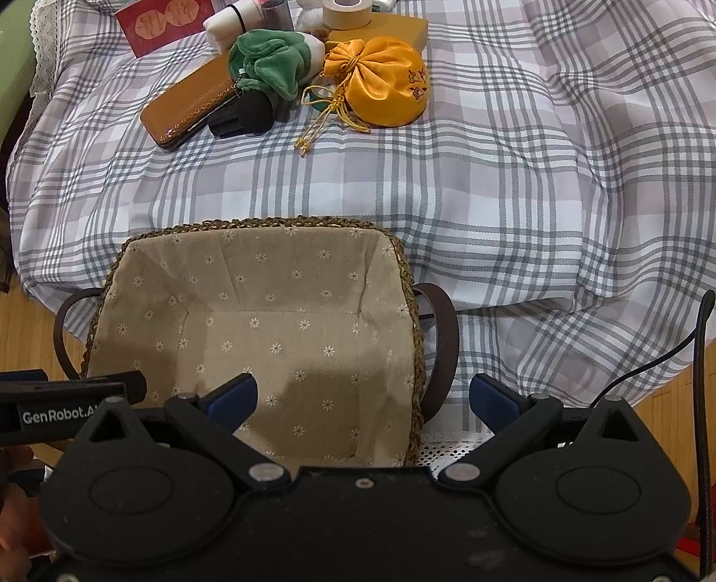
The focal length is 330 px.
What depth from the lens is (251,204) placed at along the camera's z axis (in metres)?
0.233

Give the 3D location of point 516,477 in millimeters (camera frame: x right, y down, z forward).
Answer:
(28, 34, 52)

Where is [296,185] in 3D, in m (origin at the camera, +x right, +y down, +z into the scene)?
(-0.051, -0.080, 0.230)

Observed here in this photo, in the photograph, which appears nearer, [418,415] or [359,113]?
[418,415]

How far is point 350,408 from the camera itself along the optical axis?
0.255m

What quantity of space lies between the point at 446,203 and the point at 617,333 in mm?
194

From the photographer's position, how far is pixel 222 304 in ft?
0.935

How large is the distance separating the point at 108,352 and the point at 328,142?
9.07 inches

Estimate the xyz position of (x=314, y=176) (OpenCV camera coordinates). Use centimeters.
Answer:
(-3.8, -8.5, 22.9)

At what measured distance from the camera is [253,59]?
20.8 cm

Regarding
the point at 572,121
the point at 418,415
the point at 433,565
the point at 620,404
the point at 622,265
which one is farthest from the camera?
the point at 572,121

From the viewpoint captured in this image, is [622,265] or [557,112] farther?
[557,112]

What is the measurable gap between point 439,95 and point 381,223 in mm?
136

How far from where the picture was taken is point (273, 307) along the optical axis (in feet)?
0.945

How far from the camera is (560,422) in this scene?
2.95 inches

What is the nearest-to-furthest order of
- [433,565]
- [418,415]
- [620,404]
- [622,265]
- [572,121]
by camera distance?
[433,565]
[620,404]
[418,415]
[622,265]
[572,121]

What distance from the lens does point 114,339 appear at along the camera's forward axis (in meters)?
0.201

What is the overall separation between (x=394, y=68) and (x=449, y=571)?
0.265 m

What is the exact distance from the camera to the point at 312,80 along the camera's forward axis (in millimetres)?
246

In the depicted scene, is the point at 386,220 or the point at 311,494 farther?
the point at 386,220

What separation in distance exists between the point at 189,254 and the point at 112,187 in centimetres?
12.1

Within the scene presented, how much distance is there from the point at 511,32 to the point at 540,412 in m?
0.402

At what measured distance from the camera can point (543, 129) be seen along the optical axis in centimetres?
22.4
